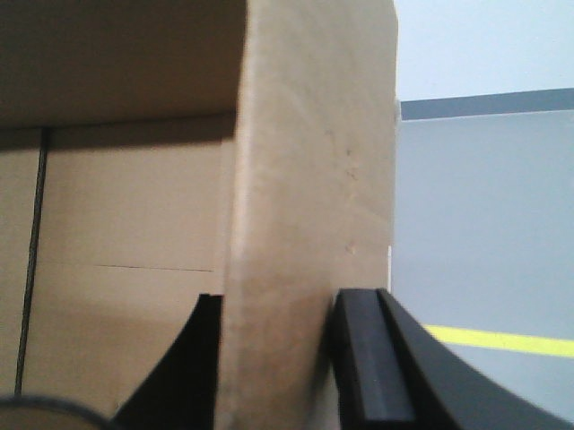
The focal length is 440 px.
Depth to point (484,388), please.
I'd say 6.8cm.

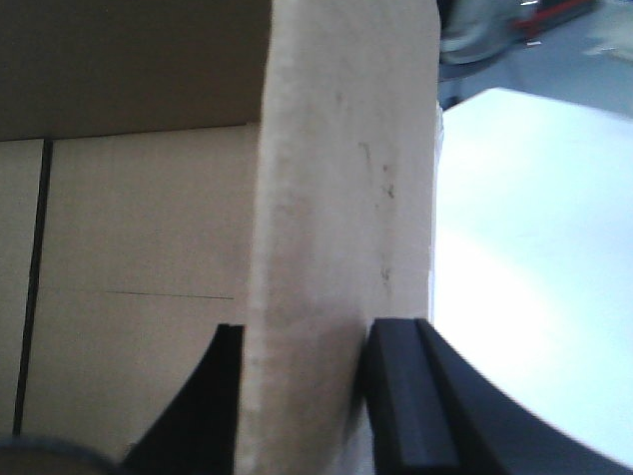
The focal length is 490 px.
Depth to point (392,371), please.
I'd say 8.8cm.

